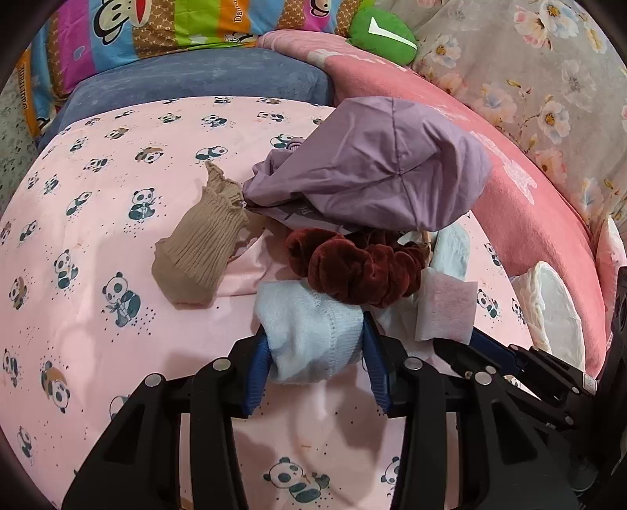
(1) What is the Euclidean distance between the blue cushion at (195, 82) and the light blue sock at (309, 334)?
A: 20.4 in
B: 13.9 in
Solution: A
(2) how far apart the point at (353, 370) and the dark red velvet scrunchie at (352, 270)
A: 0.9 in
B: 1.6 in
C: 4.9 in
D: 2.8 in
Solution: D
(3) I'd like the distance from the camera to the dark red velvet scrunchie at (352, 270).
A: 1.9 in
B: 4.1 in
C: 8.7 in
Solution: B
(4) How far off is the light blue sock at (309, 334) from whoever took this picture?
A: 15.6 in
B: 7.6 in
C: 3.7 in
Solution: C
(5) When you look at this photo, can you tell me which of the two, the beige ribbed sock at (200, 251) or the crumpled purple fabric cap at (372, 172), is positioned farther away from the camera that took it?
A: the beige ribbed sock
B: the crumpled purple fabric cap
Solution: A
